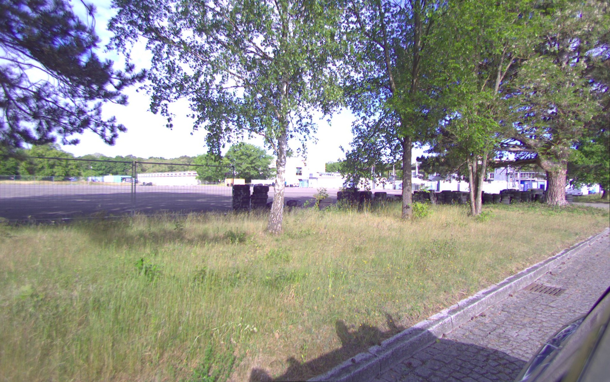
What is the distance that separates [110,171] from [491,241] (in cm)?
1128

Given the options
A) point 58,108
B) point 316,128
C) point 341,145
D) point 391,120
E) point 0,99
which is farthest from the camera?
point 341,145

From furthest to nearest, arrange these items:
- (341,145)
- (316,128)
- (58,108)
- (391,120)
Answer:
(341,145) → (391,120) → (316,128) → (58,108)

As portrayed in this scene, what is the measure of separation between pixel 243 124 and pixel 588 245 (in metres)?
9.78

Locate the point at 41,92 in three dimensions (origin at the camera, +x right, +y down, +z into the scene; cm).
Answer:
(-576, -202, 699)

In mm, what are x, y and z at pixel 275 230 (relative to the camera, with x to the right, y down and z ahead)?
(-593, 967, 7404)

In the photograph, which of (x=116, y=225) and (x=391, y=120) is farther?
(x=391, y=120)

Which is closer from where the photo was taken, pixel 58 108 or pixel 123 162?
pixel 58 108

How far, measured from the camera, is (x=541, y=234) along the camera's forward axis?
8.41 m

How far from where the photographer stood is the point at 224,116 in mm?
7361

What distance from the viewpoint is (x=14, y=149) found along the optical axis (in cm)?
796

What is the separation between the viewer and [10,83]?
652 cm

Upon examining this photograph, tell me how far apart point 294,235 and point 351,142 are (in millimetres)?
7807

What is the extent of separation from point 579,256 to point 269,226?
7124mm

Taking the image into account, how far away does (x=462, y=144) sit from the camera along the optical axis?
12.1 m

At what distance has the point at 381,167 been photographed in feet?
37.8

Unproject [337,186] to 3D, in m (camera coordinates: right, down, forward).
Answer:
(1.65, -0.05, 14.08)

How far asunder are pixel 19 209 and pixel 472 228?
17921 mm

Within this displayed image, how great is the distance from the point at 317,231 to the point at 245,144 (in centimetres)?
305

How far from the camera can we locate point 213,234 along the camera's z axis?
6845 millimetres

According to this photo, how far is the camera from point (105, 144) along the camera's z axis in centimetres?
838

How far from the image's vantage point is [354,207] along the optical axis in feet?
38.7

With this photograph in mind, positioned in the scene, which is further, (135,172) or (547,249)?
(135,172)
